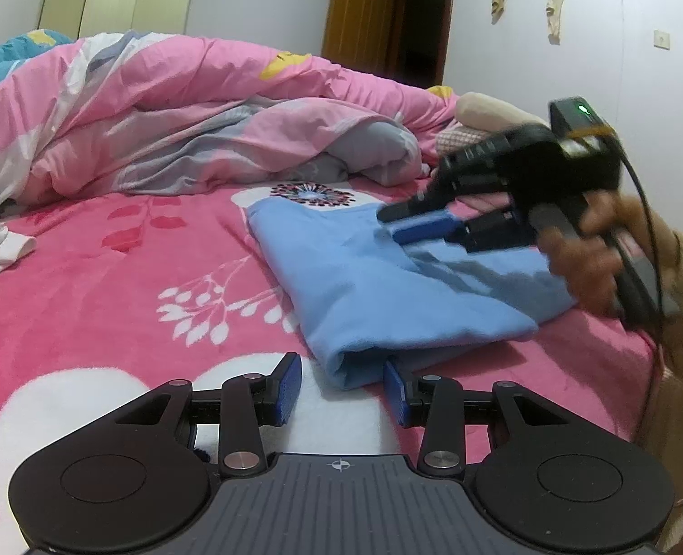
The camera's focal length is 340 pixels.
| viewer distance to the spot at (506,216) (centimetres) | 24.1 |
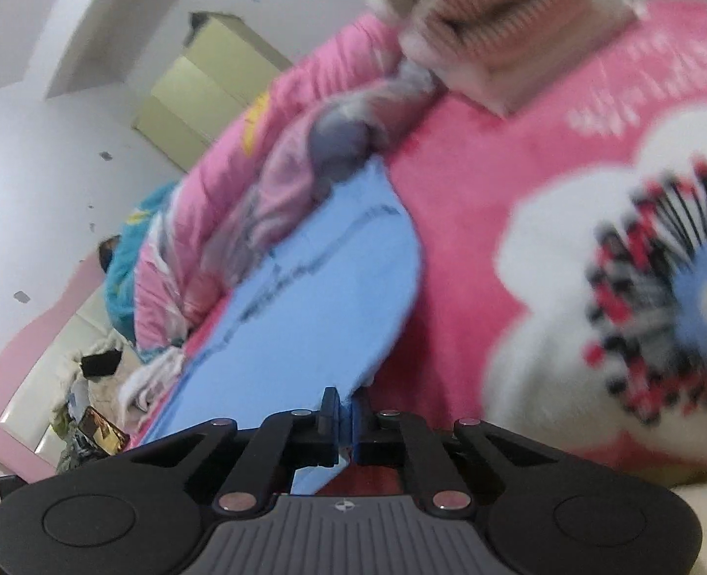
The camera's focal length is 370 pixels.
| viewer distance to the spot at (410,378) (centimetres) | 19.6 |
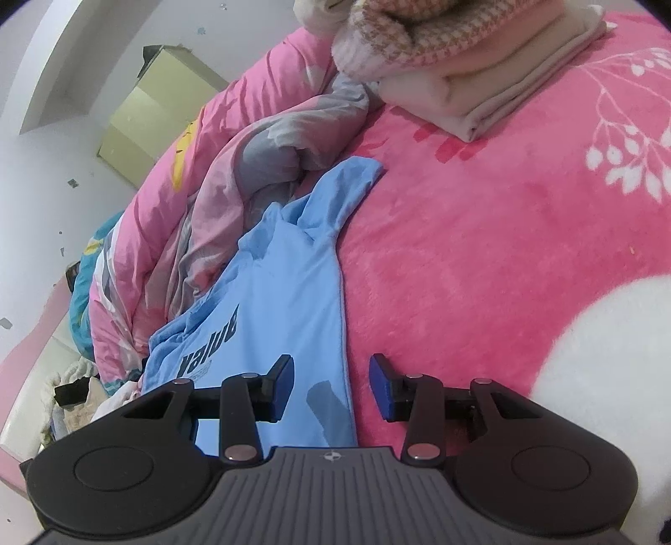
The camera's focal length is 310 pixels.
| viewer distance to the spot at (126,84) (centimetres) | 182.3 |
